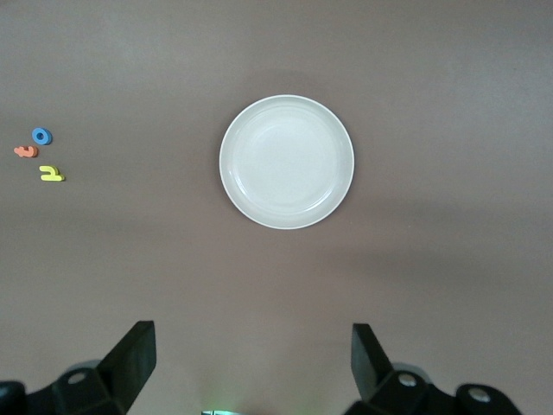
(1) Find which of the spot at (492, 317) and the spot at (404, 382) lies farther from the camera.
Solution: spot at (492, 317)
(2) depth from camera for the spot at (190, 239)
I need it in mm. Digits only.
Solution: 557
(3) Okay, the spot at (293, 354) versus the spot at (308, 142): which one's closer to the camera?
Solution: spot at (308, 142)
